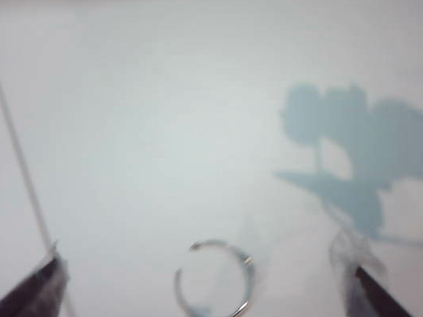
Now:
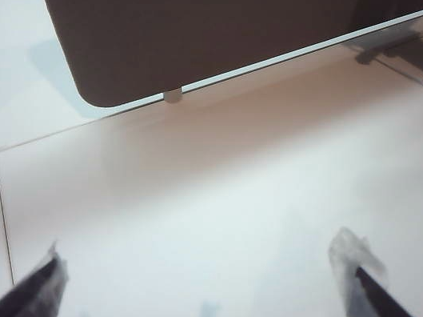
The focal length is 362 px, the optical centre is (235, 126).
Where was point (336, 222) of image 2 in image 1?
[245, 26]
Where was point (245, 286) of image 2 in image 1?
[170, 47]
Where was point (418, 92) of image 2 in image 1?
out of view
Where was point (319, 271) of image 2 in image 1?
[227, 47]
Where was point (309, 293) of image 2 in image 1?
[217, 56]
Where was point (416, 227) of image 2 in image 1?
[303, 35]
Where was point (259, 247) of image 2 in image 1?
[184, 30]
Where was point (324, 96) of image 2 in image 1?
out of view
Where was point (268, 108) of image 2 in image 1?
out of view
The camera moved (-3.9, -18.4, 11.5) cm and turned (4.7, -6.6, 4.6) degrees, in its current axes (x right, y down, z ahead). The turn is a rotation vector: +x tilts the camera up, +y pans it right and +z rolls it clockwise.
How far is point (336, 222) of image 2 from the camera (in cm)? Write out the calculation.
Match in image 1: (245, 26)
Lens distortion: small
Corrected for the turn = (245, 26) rotated by (-4.7, 6.6, -4.6) degrees = (280, 54)
Shift in y = 54 - 222 = -168 px
Pixels from centre = 54 - 126 = -72 px
Depth = (focal length * move down - pixels from centre * move ahead) / shift = (362 * (-18.4) - (-72) * 11.5) / (-168) = (-6660.8 - (-828)) / (-168) = -5832.8 / (-168) = 34.7 cm
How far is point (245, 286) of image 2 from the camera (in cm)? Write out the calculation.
Match in image 1: (170, 47)
Lens distortion: small
Corrected for the turn = (170, 47) rotated by (-4.7, 6.6, -4.6) degrees = (208, 82)
Shift in y = 82 - 286 = -204 px
Pixels from centre = 82 - 126 = -44 px
Depth = (focal length * move down - pixels from centre * move ahead) / shift = (362 * (-18.4) - (-44) * 11.5) / (-204) = (-6660.8 - (-506)) / (-204) = -6154.8 / (-204) = 30.2 cm
